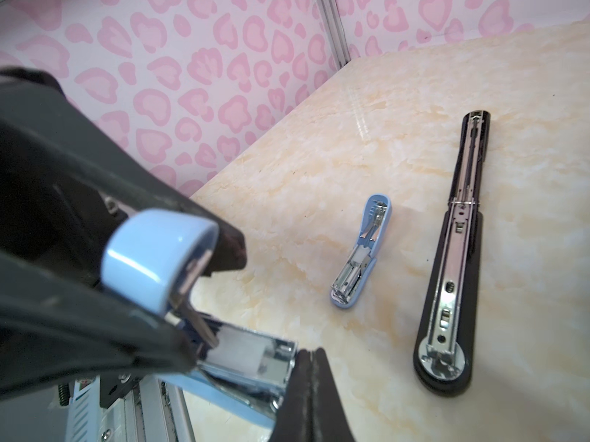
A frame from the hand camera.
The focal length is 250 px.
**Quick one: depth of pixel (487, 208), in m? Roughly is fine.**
about 0.23 metres

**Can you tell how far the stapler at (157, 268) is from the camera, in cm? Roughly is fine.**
about 5 centimetres

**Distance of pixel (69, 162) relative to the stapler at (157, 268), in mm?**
about 44 millimetres

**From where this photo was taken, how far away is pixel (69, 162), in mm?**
about 72 millimetres

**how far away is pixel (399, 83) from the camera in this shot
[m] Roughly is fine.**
about 0.48 metres

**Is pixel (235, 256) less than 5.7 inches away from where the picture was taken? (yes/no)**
yes

